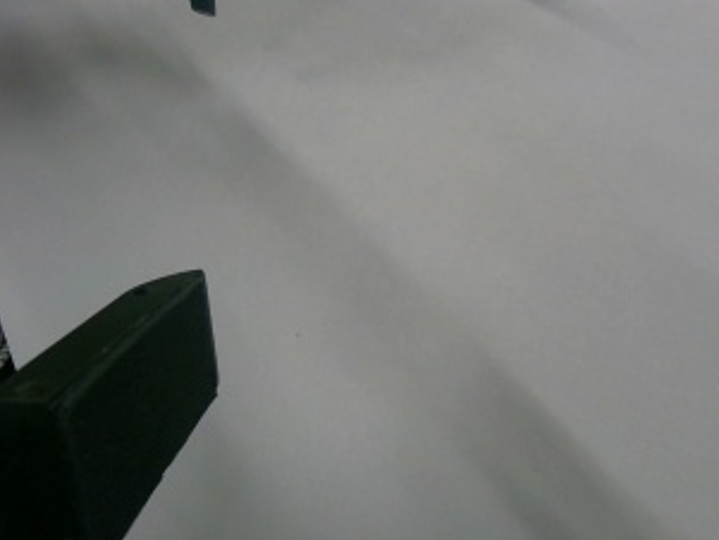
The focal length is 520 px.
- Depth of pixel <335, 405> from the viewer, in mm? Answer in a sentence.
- In this image, the depth of pixel <335, 405> is roughly 166 millimetres.
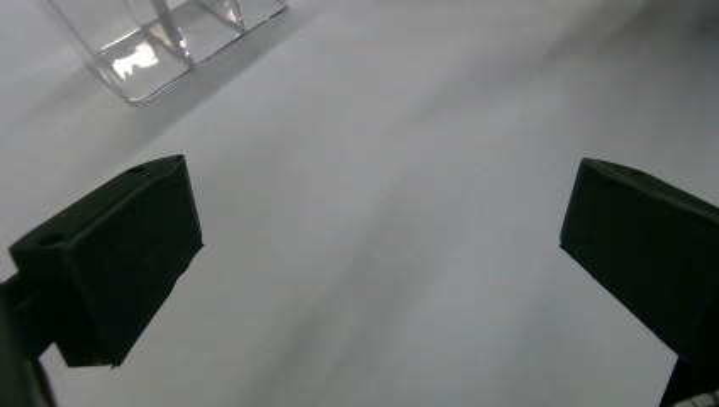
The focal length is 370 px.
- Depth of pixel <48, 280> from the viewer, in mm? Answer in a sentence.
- In this image, the depth of pixel <48, 280> is roughly 55 millimetres.
